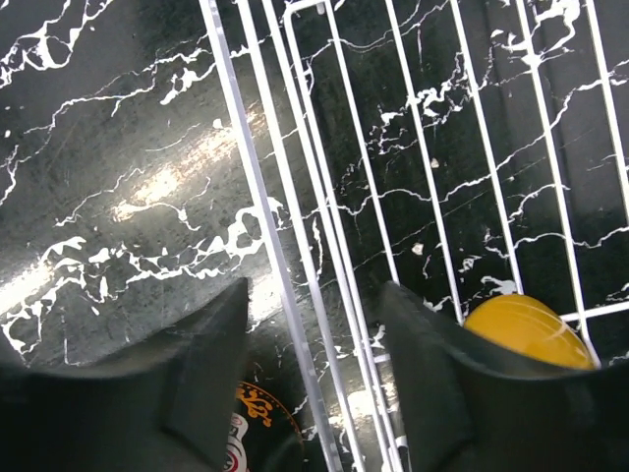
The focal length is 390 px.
- Give the depth of the spot at (266, 347) relative to the camera.
- 0.237 meters
- Range to the spot at (284, 125)?
- 0.219 meters
- Depth of the spot at (349, 361) from the viewer?
- 0.233 meters
